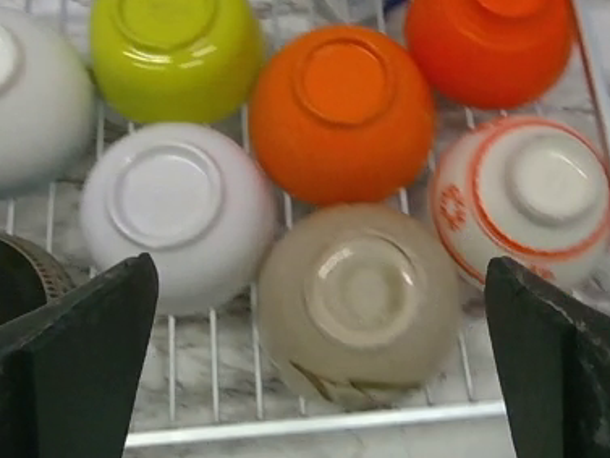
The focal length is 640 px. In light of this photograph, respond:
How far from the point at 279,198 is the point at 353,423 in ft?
0.516

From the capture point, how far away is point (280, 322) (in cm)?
31.8

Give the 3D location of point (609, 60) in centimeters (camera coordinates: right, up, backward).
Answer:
(23.1, 12.8, -46.2)

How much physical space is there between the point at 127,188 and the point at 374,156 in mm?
133

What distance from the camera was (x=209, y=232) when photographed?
32.9 centimetres

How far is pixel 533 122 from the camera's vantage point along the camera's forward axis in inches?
13.71

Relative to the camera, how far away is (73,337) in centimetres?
11.0

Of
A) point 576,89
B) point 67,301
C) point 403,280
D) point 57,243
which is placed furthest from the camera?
point 576,89

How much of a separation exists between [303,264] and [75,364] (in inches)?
8.10

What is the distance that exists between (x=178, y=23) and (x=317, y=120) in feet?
0.334

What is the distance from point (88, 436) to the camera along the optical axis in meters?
0.116

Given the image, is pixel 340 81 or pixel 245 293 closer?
pixel 340 81

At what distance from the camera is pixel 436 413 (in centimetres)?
33.0

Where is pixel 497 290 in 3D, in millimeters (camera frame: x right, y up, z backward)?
(41, -13, -134)

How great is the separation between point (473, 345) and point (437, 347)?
103 mm

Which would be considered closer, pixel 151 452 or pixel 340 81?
pixel 340 81

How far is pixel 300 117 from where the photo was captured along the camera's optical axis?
345 millimetres

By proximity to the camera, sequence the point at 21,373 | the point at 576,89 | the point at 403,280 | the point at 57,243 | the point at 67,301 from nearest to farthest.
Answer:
1. the point at 21,373
2. the point at 67,301
3. the point at 403,280
4. the point at 57,243
5. the point at 576,89

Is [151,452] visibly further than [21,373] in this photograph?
Yes

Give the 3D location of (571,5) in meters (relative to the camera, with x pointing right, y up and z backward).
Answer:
(0.159, 0.133, -0.362)

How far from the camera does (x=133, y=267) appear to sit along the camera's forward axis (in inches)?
5.64

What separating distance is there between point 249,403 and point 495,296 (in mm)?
288

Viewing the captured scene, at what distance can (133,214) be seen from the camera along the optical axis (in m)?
0.328
